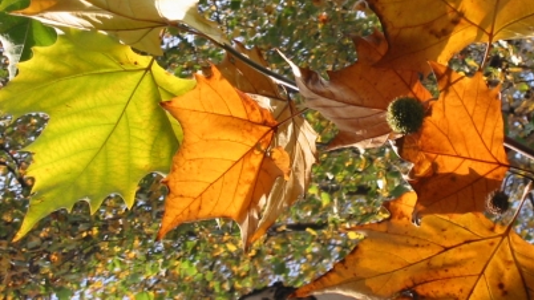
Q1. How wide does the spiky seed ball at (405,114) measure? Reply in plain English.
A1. Around 2.7 centimeters, I'd say.

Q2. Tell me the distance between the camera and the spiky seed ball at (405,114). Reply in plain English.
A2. Roughly 63.3 centimeters from the viewpoint.

